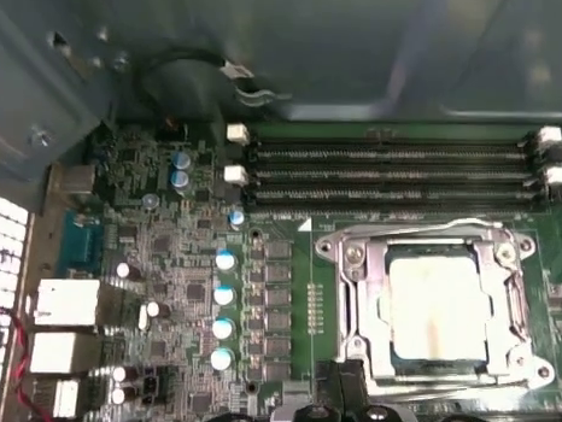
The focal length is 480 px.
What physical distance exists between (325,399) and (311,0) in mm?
127

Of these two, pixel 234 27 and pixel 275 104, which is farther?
pixel 275 104

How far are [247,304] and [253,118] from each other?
0.091 metres

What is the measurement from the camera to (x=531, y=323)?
0.211 meters

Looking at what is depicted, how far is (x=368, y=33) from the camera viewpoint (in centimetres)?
17.6

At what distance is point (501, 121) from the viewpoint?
23.5cm

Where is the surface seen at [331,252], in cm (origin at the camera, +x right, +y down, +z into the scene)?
(2.3, 1.9, 22.1)

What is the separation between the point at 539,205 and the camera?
224 millimetres

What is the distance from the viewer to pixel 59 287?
192 millimetres

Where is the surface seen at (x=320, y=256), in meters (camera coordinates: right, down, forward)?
(0.018, 0.021, 0.222)

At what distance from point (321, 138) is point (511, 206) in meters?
0.098

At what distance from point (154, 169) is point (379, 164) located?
0.358 ft

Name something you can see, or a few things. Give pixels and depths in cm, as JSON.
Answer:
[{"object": "green motherboard", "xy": [180, 282], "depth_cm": 22.1}]

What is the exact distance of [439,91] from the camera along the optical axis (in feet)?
0.699

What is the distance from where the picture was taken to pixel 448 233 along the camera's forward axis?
0.720 feet

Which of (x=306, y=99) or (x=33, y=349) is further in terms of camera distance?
(x=306, y=99)

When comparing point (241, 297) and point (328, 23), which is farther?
point (241, 297)

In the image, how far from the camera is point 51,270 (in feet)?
0.673
